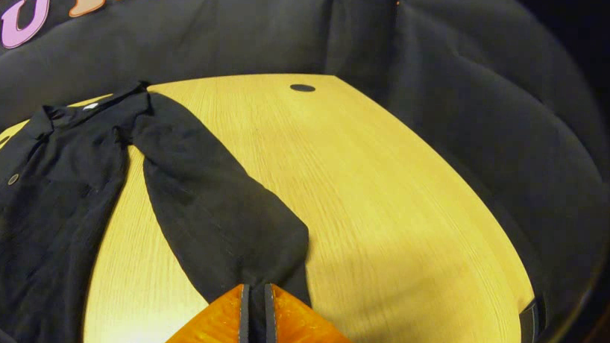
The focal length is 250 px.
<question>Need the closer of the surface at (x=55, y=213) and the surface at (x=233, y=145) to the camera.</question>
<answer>The surface at (x=55, y=213).</answer>
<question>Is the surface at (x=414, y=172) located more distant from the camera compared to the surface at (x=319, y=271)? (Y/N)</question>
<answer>Y.</answer>
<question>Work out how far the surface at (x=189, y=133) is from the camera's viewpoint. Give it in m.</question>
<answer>0.283 m.</answer>
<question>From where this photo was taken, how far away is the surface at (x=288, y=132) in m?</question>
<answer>0.335 m.</answer>
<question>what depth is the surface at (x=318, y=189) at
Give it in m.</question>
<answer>0.240 m.</answer>
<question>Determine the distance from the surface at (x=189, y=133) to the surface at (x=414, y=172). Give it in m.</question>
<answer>0.288 m.</answer>
